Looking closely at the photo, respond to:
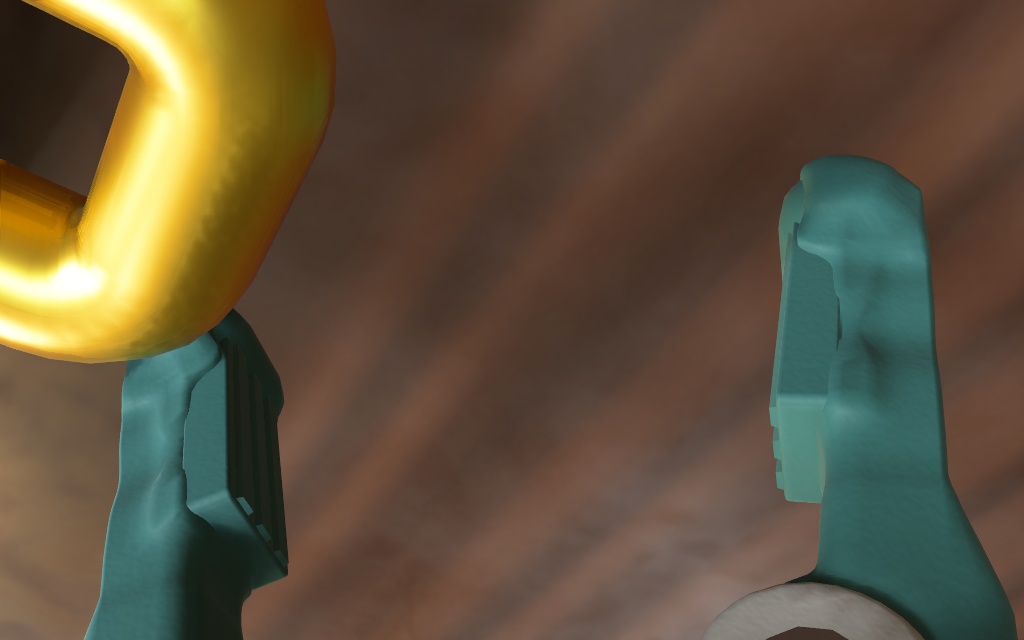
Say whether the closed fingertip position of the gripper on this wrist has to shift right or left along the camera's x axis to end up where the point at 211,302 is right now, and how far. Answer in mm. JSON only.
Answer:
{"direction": "left", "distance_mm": 20}

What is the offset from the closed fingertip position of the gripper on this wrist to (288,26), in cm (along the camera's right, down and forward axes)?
(-1.2, -1.2, -7.5)

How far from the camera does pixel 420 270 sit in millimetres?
173

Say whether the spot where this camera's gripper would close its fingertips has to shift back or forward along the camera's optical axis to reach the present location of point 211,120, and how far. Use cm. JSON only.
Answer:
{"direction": "back", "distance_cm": 7.4}

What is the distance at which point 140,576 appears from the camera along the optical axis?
3.49 inches

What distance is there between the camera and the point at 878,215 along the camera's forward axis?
9.8 cm

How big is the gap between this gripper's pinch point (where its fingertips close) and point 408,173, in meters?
0.047

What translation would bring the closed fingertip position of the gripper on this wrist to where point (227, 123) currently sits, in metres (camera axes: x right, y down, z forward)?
(-0.016, -0.006, -0.074)

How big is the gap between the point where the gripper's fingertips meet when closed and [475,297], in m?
0.055

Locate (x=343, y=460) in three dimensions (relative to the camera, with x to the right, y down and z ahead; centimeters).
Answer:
(-4.0, 3.4, 20.9)

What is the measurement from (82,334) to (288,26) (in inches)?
1.03

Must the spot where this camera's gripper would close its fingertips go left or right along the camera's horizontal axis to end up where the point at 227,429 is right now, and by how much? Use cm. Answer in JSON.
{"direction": "left", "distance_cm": 3.3}

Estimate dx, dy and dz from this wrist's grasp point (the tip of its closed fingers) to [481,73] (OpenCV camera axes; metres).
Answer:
(-0.005, -0.037, 0.025)

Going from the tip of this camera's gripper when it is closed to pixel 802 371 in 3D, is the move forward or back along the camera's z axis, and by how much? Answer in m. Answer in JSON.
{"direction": "back", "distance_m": 0.037}

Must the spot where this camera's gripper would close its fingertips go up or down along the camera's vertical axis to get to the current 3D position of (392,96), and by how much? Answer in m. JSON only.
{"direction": "up", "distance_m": 0.034}

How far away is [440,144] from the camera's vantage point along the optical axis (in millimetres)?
156

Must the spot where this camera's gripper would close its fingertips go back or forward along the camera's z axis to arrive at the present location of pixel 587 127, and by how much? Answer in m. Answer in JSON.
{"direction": "forward", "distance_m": 0.030}

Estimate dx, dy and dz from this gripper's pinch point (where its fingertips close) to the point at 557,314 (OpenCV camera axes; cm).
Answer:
(1.0, 0.3, 5.7)
